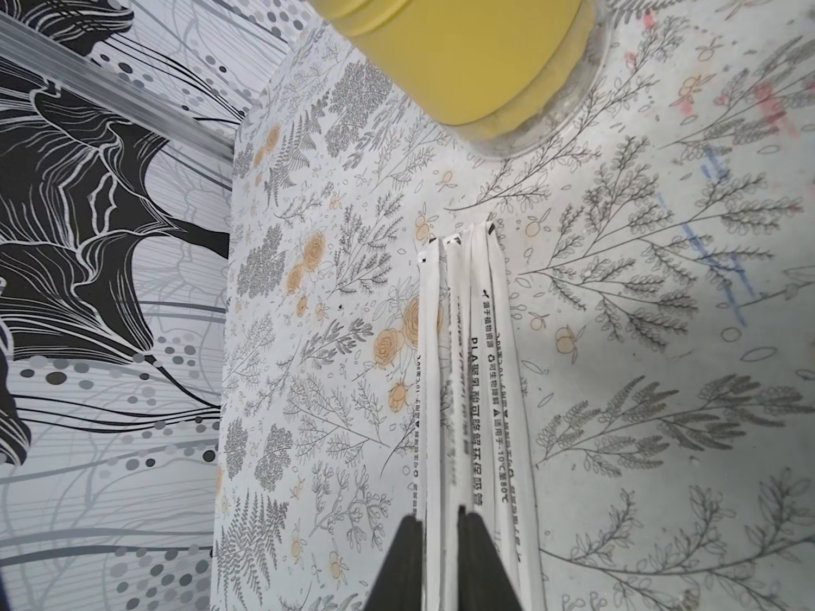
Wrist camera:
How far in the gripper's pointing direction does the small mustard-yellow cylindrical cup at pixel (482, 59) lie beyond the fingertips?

That'd be 13.9 cm.

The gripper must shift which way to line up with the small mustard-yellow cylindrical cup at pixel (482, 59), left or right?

Easy: right.

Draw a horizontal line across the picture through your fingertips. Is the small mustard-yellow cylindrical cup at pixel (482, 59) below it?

No.

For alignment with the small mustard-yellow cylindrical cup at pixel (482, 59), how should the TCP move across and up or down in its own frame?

Move the gripper 1.8 cm right and 11.5 cm up.

